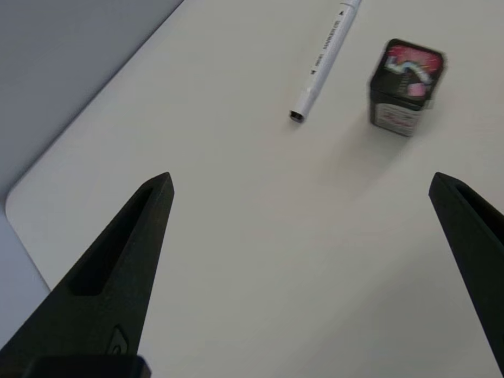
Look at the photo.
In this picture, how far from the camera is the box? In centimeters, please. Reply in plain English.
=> Looking through the camera, the box is about 23.9 centimetres away.
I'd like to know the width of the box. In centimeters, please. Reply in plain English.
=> In reality, the box is 4.4 centimetres wide.
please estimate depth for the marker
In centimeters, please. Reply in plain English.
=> The distance from the camera to the marker is 33.4 centimetres.
